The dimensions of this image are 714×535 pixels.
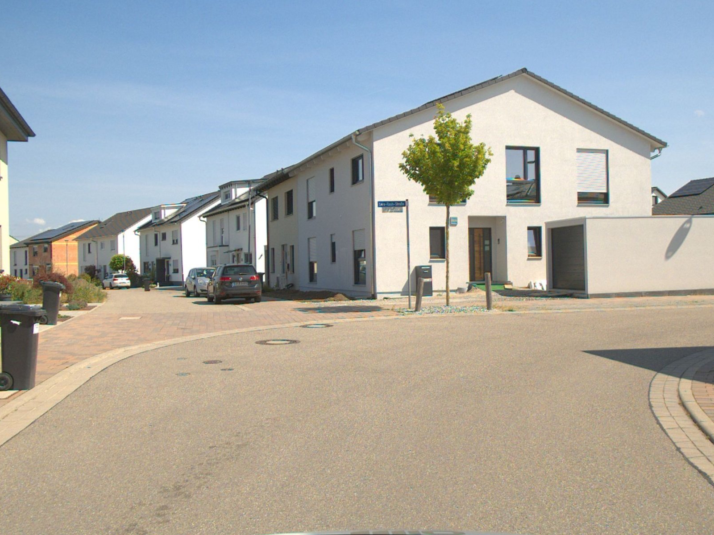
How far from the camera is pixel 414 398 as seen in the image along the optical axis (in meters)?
8.08

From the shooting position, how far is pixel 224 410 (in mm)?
7424

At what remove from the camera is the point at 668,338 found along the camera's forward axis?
1354cm

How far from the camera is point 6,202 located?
2509cm

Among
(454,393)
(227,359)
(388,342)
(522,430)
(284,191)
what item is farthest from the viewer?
(284,191)

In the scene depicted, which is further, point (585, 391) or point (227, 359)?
point (227, 359)

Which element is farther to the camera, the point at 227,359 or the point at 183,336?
the point at 183,336

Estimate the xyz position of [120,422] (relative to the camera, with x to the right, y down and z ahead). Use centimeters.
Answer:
(-220, 138, 674)

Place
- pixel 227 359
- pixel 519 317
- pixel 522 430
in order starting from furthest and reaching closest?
pixel 519 317 > pixel 227 359 > pixel 522 430

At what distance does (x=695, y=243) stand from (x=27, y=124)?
23295mm

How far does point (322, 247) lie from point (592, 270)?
13.7m

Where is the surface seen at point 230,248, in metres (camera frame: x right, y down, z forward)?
(-10.08, -1.41, 57.46)

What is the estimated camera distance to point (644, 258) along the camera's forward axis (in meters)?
24.2

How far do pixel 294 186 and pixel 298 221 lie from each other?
194cm

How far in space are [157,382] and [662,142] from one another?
2769 centimetres

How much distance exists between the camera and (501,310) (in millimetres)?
19294

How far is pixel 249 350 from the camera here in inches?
484

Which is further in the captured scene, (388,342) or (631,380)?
(388,342)

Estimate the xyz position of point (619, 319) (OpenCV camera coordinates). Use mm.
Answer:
(6157, 1163, 16822)

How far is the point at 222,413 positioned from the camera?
7.28 meters

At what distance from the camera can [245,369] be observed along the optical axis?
10208 mm

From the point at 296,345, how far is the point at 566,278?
15409mm

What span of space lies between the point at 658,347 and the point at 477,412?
6343mm
